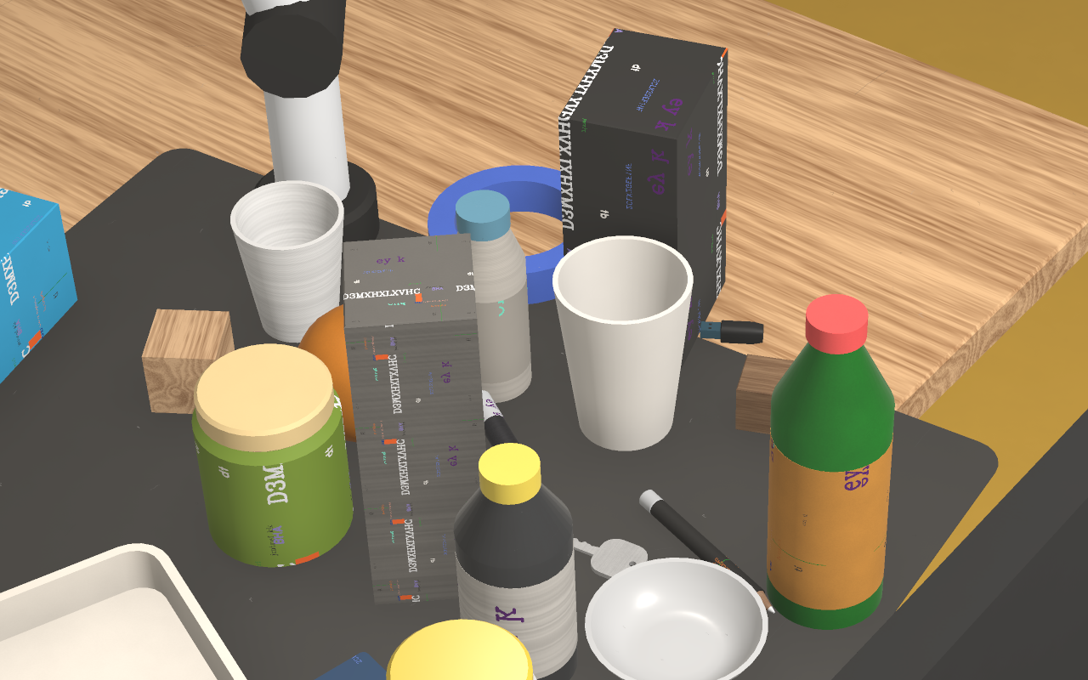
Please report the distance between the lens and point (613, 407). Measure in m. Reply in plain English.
The distance between the lens and point (613, 407) is 1.5m.
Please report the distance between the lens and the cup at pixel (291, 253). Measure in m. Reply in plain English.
The distance between the lens and the cup at pixel (291, 253) is 1.5m.
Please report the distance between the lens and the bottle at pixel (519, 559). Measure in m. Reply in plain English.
The distance between the lens and the bottle at pixel (519, 559) is 1.3m.
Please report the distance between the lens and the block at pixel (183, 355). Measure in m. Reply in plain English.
The distance between the lens and the block at pixel (183, 355) is 1.5m.
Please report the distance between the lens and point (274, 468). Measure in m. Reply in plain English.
The distance between the lens and point (274, 468) is 1.4m.
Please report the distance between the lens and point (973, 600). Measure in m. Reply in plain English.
The distance between the lens and point (973, 600) is 0.8m.
